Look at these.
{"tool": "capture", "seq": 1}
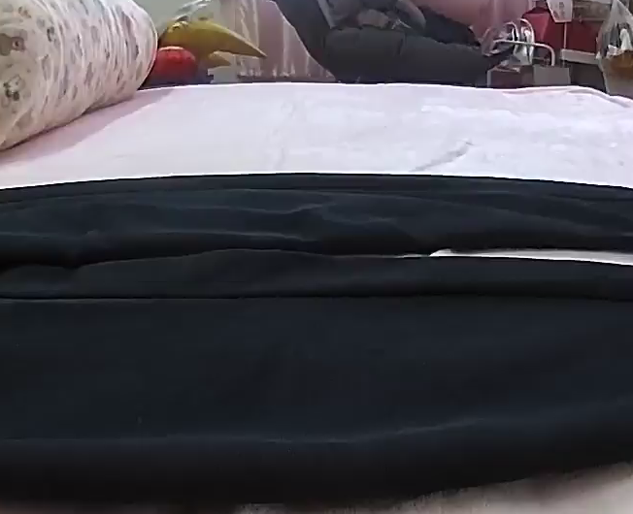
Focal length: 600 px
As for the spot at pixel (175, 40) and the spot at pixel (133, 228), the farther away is the spot at pixel (175, 40).
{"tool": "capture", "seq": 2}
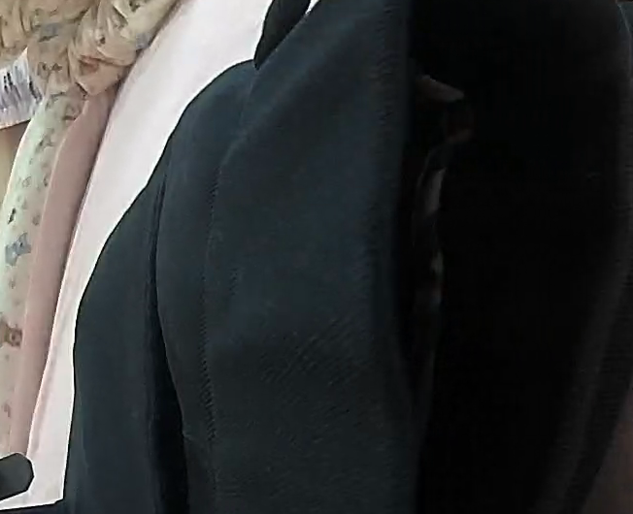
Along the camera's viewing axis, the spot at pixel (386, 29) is 0.068 m out.
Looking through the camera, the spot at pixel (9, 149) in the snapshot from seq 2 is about 1.147 m away.
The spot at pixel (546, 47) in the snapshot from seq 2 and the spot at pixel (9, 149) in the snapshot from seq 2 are 1.284 m apart.
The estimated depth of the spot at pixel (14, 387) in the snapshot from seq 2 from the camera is 0.677 m.
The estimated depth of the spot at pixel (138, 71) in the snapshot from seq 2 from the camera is 0.725 m.
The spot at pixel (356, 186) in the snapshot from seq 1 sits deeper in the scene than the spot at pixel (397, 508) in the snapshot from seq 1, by 0.295 m.
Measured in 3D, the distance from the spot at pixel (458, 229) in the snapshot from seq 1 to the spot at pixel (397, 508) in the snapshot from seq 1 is 0.228 m.
